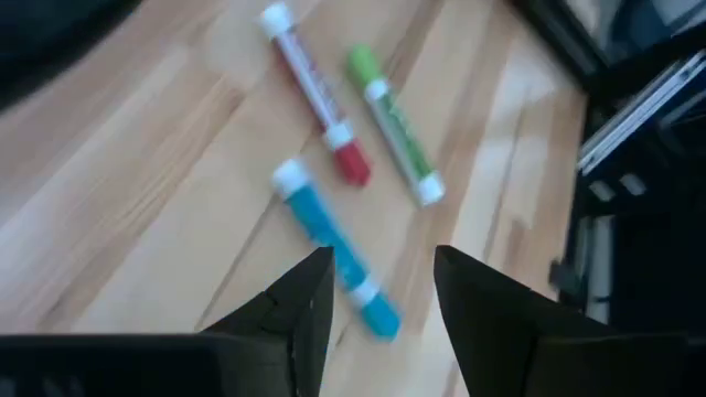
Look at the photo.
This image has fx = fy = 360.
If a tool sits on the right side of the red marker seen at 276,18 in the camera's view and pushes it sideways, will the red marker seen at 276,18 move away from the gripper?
Yes.
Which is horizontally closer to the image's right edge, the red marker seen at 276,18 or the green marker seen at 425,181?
The green marker.
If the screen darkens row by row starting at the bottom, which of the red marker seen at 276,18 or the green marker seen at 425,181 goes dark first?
The green marker.
